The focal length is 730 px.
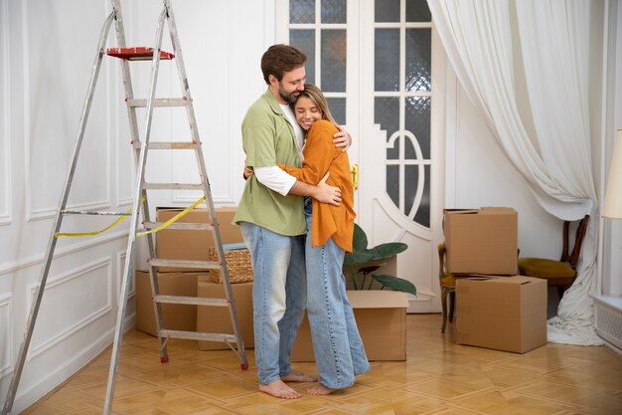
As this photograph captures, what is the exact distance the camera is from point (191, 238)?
4.46 metres

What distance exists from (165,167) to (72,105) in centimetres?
147

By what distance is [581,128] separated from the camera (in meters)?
4.69

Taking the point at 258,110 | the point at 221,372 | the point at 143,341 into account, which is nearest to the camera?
the point at 258,110

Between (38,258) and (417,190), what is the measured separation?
111 inches

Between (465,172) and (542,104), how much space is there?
2.26 feet

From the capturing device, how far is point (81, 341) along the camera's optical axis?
12.5ft

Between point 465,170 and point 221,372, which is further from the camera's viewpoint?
point 465,170

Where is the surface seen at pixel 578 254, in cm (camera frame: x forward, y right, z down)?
(480, 177, 31)

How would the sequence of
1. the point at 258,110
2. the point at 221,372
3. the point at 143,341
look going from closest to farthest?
the point at 258,110 < the point at 221,372 < the point at 143,341

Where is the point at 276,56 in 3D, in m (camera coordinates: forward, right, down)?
(3.16, -0.15, -0.66)

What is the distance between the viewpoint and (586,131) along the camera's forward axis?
4707 mm

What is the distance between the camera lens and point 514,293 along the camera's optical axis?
161 inches

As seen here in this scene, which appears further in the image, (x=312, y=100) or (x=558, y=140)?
(x=558, y=140)

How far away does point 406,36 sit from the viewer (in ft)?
16.9

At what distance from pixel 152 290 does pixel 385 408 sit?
143 centimetres

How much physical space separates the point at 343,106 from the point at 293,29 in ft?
2.14

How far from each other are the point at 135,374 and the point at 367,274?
143 cm

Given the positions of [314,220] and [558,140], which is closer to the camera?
[314,220]

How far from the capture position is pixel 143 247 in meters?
5.12

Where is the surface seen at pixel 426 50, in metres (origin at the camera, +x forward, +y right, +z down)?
(5.14, 0.82, -1.11)

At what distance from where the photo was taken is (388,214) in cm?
517

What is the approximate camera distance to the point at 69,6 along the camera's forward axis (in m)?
3.67
